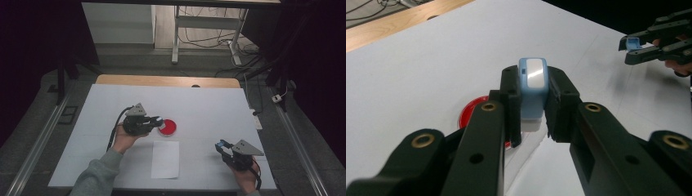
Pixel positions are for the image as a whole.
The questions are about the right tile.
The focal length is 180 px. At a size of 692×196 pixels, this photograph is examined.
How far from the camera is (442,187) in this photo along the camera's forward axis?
0.061m

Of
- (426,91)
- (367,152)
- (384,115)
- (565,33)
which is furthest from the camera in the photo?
(565,33)

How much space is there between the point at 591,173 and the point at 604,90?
0.256 metres

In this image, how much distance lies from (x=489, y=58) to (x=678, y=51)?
10.77 inches

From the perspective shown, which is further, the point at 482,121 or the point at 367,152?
the point at 367,152

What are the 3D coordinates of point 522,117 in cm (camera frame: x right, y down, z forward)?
(0.2, 1.2, 11.2)

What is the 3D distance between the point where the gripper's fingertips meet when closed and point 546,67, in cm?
2.0

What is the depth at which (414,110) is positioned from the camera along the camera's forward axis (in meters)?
0.219

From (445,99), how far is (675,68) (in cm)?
35.4

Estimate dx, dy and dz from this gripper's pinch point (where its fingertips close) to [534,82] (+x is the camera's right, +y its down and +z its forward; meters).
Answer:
(0.004, -0.004, -0.009)

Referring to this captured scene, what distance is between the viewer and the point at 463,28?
349 mm

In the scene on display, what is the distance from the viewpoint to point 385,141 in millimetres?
191

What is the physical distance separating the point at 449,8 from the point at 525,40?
0.222 metres

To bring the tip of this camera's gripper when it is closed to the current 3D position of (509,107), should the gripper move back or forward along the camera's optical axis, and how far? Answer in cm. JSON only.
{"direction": "back", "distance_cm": 2.4}

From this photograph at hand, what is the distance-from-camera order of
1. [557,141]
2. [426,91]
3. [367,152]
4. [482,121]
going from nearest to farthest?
1. [482,121]
2. [557,141]
3. [367,152]
4. [426,91]

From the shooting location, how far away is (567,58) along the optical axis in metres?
0.338

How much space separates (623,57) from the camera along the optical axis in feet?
1.208

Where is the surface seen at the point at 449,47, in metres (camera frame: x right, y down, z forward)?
(-0.121, -0.087, 0.305)

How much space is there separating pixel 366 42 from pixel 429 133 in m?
0.360

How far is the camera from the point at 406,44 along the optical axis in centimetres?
29.3

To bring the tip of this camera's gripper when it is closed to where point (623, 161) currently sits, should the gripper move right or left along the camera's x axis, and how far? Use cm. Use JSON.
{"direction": "right", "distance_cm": 2.6}

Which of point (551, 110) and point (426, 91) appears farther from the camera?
point (426, 91)

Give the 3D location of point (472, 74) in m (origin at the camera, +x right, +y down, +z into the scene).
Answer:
(-0.072, -0.036, 0.273)

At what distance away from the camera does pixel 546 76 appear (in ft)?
0.331

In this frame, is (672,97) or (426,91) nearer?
(426,91)

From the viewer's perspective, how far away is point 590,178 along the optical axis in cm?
6.6

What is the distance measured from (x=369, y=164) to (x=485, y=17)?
13.07 inches
